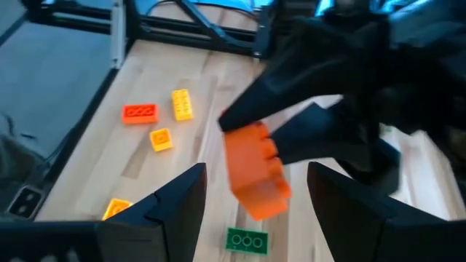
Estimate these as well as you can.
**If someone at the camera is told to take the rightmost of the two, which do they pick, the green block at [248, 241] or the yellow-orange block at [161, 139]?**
the green block

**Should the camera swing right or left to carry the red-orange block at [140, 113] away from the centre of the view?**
right

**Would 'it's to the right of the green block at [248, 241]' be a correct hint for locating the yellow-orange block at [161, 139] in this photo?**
no

